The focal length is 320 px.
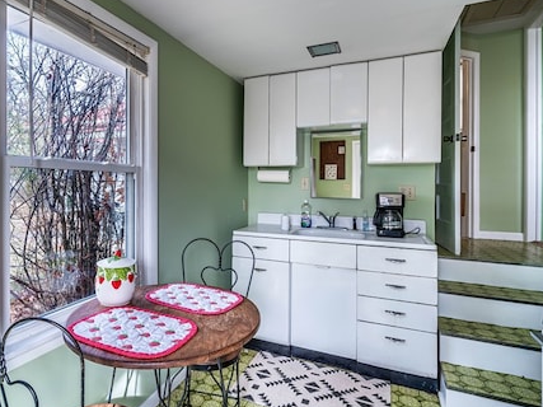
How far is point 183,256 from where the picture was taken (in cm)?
227

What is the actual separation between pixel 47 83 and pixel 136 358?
1.21 m

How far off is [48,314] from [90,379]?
412 mm

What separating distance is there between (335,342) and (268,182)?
154 centimetres

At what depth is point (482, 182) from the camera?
3.74 meters

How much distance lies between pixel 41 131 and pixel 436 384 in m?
2.83

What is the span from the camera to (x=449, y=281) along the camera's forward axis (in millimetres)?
2740

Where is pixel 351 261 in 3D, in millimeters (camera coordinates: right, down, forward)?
(568, 419, 2521)

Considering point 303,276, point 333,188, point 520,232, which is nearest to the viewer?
point 303,276

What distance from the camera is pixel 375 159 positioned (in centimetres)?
276

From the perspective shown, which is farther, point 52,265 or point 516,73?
point 516,73

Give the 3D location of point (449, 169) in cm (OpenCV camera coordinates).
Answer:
(142, -29, 284)

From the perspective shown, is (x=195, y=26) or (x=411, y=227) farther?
(x=411, y=227)

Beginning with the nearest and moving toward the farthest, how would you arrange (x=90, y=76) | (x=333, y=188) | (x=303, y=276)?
(x=90, y=76), (x=303, y=276), (x=333, y=188)

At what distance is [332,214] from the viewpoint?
314cm

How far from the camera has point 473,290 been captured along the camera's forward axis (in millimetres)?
2570

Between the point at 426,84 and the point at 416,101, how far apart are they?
5.4 inches

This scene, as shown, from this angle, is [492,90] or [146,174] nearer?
[146,174]

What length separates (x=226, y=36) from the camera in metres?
2.14

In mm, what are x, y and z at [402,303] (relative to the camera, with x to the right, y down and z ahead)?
(878, 681, 2420)

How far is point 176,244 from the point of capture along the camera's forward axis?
219 cm

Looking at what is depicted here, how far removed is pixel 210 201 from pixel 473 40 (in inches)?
132

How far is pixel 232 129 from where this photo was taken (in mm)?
3000
